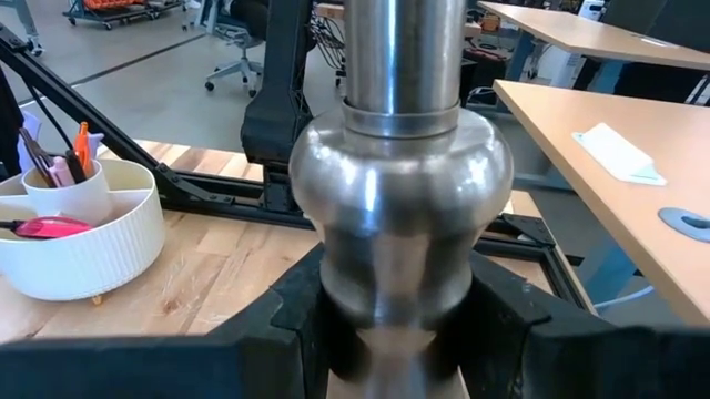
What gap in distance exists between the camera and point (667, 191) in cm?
53.7

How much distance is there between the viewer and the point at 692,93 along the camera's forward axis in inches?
62.80

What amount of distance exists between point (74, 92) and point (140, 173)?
14.2 centimetres

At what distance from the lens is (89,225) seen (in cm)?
32.8

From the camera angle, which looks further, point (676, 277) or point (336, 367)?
point (676, 277)

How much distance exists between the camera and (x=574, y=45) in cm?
140.9

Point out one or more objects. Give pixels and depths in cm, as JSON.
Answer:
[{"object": "round bulge", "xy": [398, 182], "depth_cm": 5.9}]

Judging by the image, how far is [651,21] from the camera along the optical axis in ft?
5.86

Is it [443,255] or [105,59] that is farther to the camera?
[105,59]

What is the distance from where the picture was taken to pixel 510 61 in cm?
278.2

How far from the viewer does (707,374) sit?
3.6 centimetres

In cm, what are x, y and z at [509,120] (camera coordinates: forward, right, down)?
(290.0, 127.8, -63.2)

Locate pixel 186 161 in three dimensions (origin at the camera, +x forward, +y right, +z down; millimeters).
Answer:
(615, -284, -63)

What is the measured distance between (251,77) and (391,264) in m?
3.29

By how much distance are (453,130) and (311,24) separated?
37.3 centimetres

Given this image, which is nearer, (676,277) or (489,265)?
(489,265)

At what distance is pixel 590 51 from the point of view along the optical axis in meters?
1.39

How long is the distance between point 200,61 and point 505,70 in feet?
8.88
